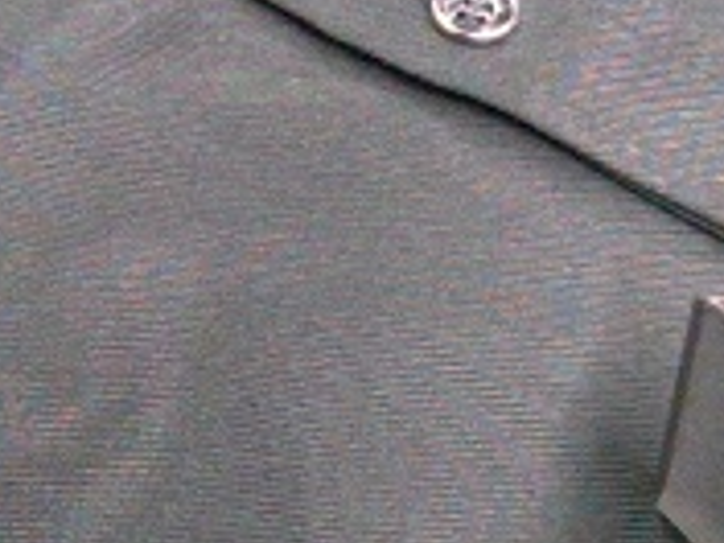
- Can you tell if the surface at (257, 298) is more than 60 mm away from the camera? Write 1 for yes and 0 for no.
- 1
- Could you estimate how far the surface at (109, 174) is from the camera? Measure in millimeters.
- It's about 106 mm away.
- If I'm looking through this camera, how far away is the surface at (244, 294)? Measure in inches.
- About 4.1 in from the camera.
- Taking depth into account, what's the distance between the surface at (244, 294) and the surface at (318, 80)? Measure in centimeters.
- Looks like 3.2 cm.
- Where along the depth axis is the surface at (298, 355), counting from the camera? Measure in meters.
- Close to 0.102 m.
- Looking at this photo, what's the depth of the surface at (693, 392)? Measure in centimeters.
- About 9.1 cm.
